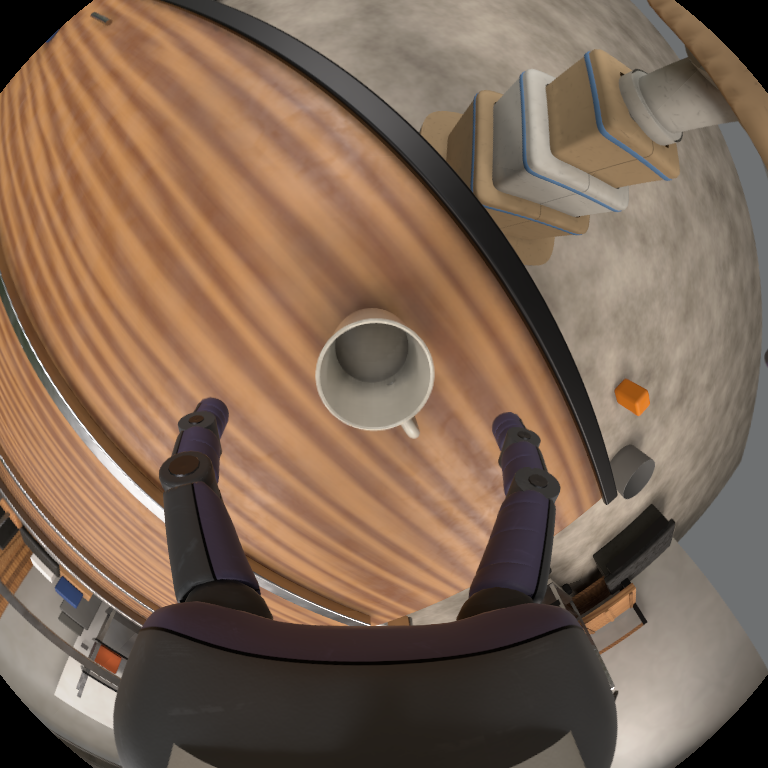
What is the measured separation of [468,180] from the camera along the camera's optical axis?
21.18 inches

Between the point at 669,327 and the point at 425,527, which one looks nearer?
the point at 425,527

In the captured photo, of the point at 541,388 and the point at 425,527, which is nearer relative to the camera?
the point at 541,388

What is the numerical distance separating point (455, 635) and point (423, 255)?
30.2 cm

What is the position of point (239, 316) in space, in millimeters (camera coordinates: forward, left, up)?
(287, 159, 74)

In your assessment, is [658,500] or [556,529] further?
[658,500]

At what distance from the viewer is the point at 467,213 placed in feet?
0.812

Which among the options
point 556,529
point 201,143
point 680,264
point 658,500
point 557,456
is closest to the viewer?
point 201,143

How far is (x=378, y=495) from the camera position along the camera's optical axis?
38.7 centimetres

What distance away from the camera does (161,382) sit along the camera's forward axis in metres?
0.305

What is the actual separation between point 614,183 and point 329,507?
2.501ft

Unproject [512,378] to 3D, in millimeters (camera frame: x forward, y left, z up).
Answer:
(336, -159, 7)

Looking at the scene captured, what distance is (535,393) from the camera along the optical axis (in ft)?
1.136

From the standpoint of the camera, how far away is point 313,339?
0.303 metres

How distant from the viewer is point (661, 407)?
1.371 m

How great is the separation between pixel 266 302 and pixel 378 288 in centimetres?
12.0

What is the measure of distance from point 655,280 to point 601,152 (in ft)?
4.767

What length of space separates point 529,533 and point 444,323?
10.50 inches

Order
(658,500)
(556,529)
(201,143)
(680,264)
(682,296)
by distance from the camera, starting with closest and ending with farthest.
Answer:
(201,143) < (556,529) < (680,264) < (682,296) < (658,500)

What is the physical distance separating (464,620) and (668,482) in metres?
3.383

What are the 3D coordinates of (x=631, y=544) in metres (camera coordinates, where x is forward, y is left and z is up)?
(1.635, -2.214, -1.436)

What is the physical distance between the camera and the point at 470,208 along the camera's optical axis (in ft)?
0.806

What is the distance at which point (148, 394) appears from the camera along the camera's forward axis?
1.014 feet
